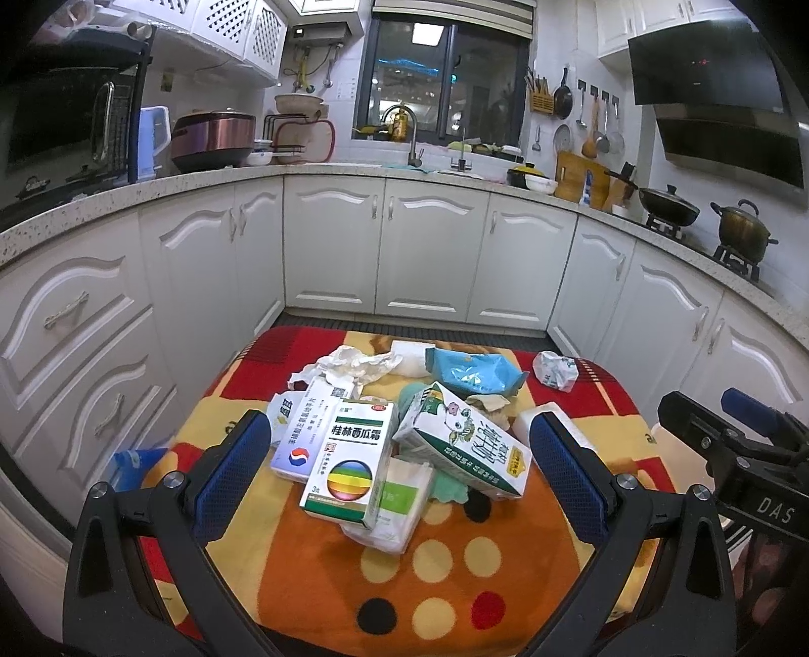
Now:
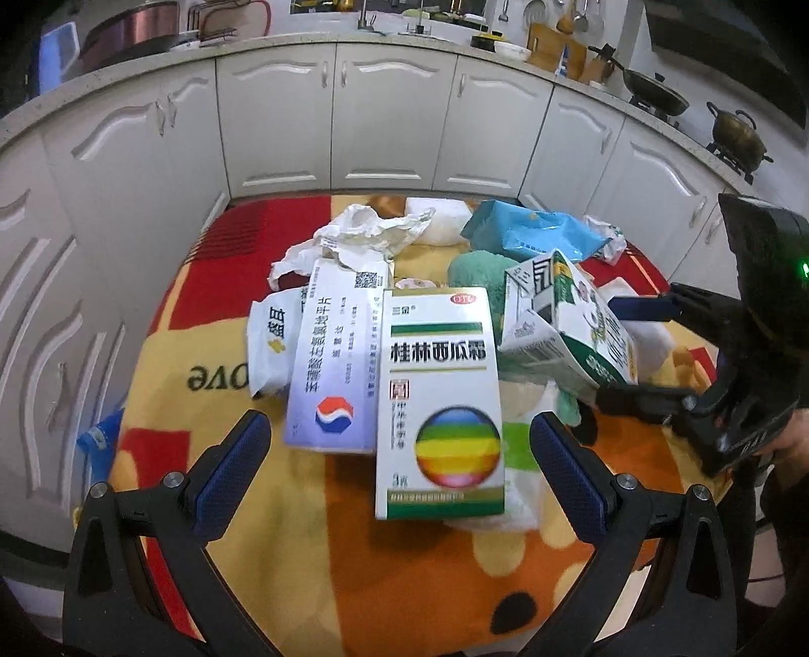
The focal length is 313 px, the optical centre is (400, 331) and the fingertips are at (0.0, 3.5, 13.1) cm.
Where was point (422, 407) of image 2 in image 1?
[338, 457]
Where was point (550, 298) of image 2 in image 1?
[420, 410]
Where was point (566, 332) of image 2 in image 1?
[420, 429]
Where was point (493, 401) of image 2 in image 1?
[374, 461]
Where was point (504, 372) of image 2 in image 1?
[402, 455]
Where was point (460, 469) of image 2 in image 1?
[346, 491]
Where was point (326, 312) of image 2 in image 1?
[311, 406]
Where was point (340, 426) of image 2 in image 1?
[300, 463]
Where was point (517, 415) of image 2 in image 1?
[402, 480]
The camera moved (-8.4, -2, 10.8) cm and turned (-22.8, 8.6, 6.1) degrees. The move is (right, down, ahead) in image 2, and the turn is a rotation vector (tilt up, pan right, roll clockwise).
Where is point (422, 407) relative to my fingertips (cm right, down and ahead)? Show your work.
In image 1: (338, 457)
Lens distortion: small
Without the rotation = (338, 457) rotated by (22.8, -8.6, -6.1) degrees = (301, 336)
Parallax in x = 301 − 422 = -121 px
Pixels from centre = 301 − 400 = -99 px
Depth = (focal length × move right − pixels from centre × move ahead) / parallax = (313 × (-8.4) − (-99) × 10.8) / (-121) = (-2629.2 − (-1069.2)) / (-121) = -1560 / (-121) = 12.9 cm
Right of the camera = (x − centre x) × depth / focal length = (422 − 400) × 12.9 / 313 = 0.9 cm
Down from the camera = (y − centre y) × depth / focal length = (407 − 331) × 12.9 / 313 = 3.1 cm
From the fingertips = (right, down, depth) − fingertips = (0.9, 3.1, 12.9) − (0.0, 3.5, 13.1) = (0.9, -0.4, -0.2) cm
Between the fingers? yes
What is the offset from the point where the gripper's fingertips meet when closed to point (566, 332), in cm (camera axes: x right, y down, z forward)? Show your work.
In image 1: (420, 429)
Lens distortion: too large to triangulate
Estimated depth ≈ 11.6 cm
Right of the camera ≈ 6.9 cm
Down from the camera ≈ 0.0 cm
From the fingertips = (right, down, depth) − fingertips = (6.9, 0.0, 11.6) − (0.0, 3.5, 13.1) = (6.9, -3.5, -1.5) cm
Between the fingers? no
